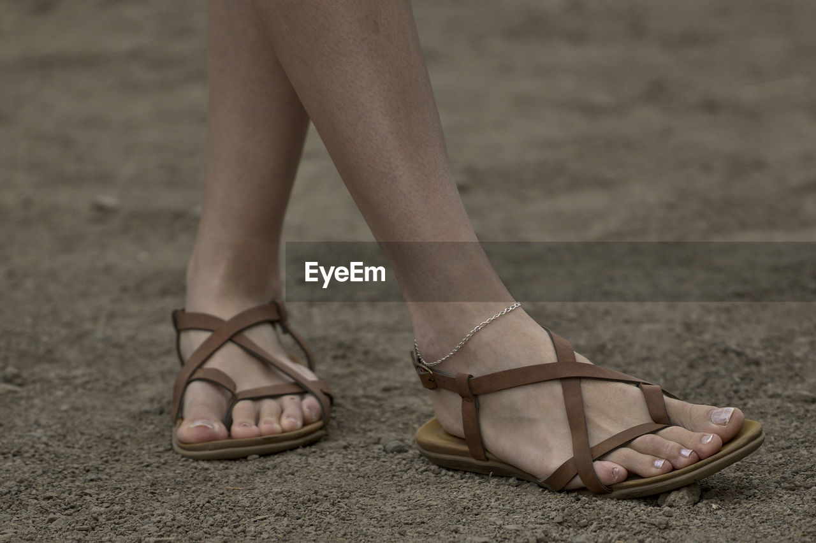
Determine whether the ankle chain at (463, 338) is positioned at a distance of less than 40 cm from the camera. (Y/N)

N

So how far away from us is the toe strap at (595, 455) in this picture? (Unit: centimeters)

77.8 cm

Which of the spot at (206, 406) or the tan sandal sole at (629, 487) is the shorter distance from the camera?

The tan sandal sole at (629, 487)

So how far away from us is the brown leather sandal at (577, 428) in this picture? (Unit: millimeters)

785 mm

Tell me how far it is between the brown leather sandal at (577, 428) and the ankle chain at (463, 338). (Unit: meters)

0.094 m

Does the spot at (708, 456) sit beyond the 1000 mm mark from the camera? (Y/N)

N

